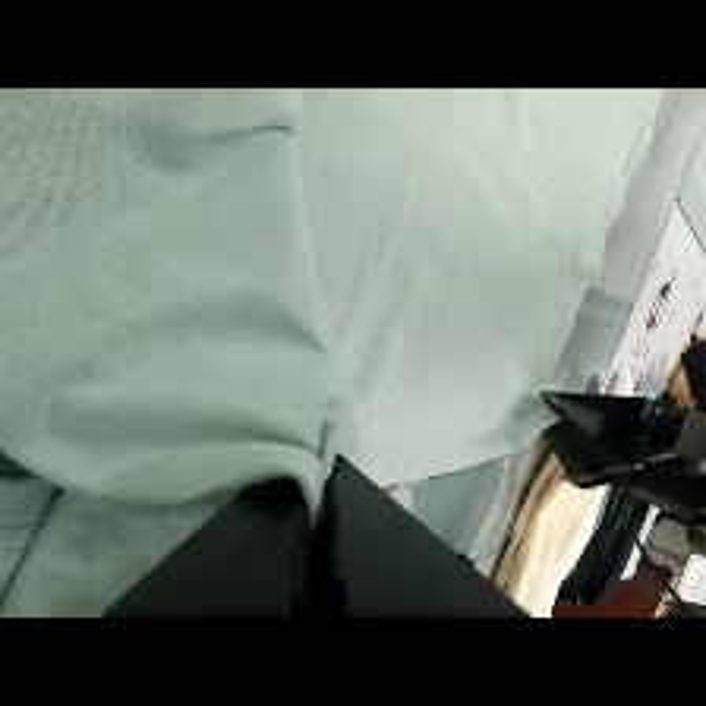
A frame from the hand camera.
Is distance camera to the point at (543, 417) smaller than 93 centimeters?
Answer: Yes
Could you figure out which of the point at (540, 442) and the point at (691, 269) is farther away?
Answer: The point at (691, 269)
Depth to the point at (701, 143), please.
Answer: 75.2 centimeters
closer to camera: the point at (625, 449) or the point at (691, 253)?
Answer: The point at (625, 449)
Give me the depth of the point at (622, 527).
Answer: 107.7 centimeters
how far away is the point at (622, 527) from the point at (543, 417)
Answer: 60.5 centimeters
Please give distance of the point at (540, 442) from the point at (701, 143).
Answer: 35.9 centimeters
